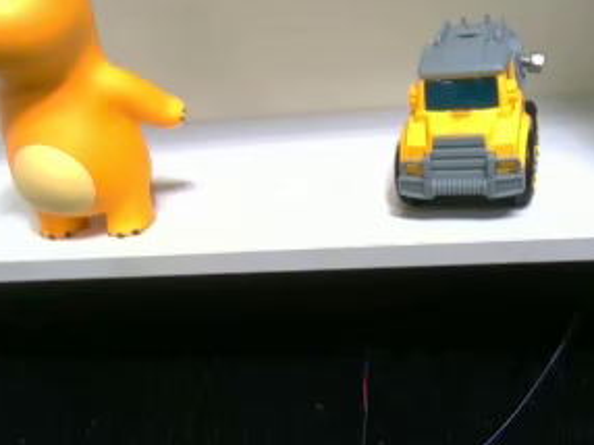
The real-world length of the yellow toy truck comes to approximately 8.0cm.
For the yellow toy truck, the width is 5.7cm.
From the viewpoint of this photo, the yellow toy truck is 28.5cm away.
